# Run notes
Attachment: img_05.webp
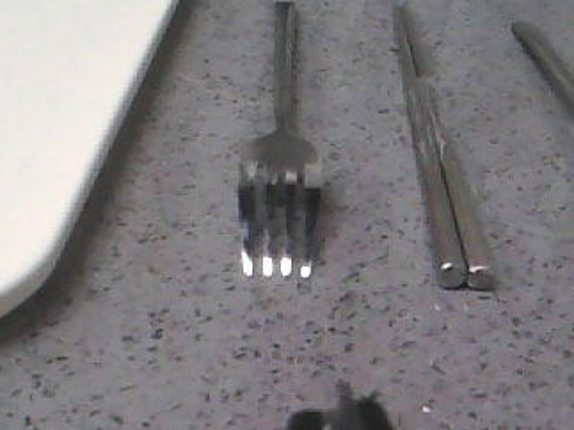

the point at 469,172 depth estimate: 267 millimetres
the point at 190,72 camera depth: 316 millimetres
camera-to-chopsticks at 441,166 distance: 263 millimetres
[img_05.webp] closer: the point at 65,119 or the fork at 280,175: the fork at 280,175
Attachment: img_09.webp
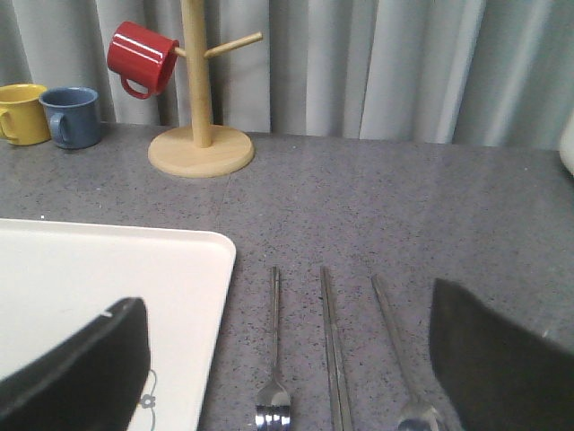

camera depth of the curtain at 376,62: 642 millimetres
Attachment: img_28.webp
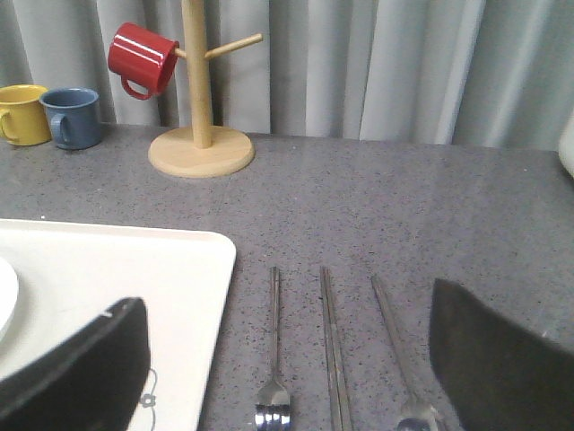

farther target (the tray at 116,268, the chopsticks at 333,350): the tray
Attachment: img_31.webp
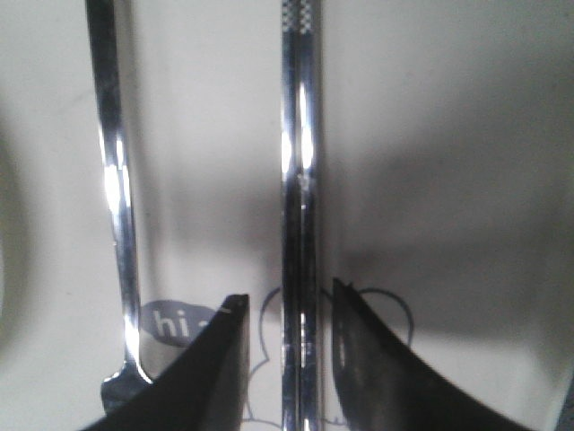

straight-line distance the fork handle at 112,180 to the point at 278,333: 69 millimetres
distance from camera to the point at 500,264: 121 millimetres
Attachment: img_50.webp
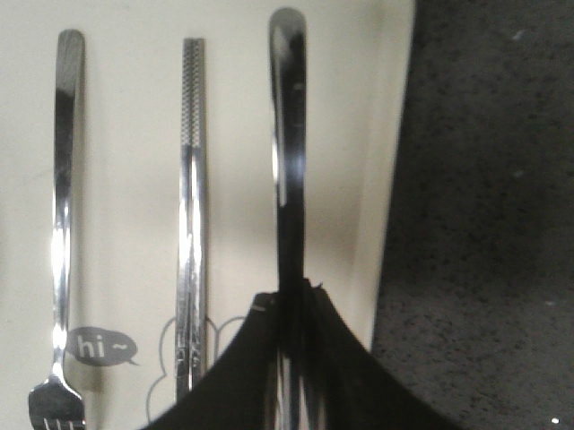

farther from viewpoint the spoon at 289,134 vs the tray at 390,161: the tray
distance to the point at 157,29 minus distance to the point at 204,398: 99 millimetres
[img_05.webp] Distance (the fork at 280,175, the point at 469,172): 64 millimetres
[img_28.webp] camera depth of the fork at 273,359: 351 millimetres
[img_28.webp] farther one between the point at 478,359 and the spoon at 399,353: the spoon at 399,353
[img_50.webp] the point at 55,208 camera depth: 181 millimetres
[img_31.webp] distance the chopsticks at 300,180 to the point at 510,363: 83 millimetres
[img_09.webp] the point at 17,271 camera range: 414 millimetres
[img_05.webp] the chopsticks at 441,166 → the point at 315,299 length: 72 millimetres
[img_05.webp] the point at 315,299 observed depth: 215 millimetres
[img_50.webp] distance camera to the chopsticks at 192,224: 181 millimetres
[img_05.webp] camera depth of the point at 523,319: 211 millimetres
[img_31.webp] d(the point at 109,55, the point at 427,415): 109 millimetres
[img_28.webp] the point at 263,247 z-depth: 468 millimetres
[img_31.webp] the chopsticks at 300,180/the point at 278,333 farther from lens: the point at 278,333
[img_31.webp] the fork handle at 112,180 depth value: 129 millimetres
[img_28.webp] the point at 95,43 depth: 677 millimetres
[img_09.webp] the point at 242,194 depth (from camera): 551 millimetres
